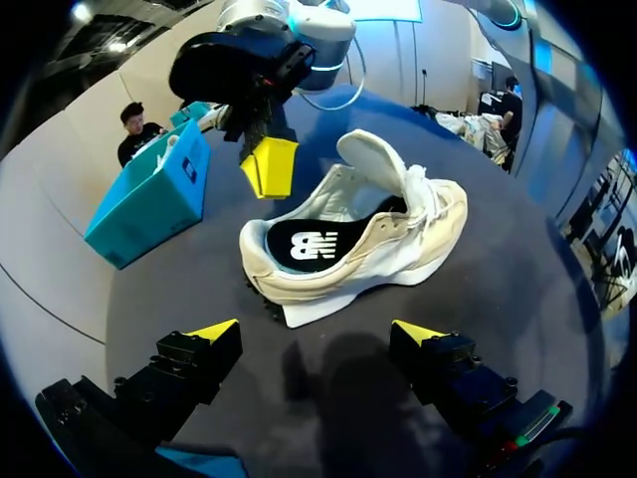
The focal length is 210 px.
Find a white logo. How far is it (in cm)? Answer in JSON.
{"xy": [311, 244], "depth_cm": 19.4}
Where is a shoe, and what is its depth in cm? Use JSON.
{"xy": [379, 223], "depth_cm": 15.0}
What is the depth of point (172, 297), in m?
0.284
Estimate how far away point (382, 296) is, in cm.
23.0
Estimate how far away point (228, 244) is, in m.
0.324
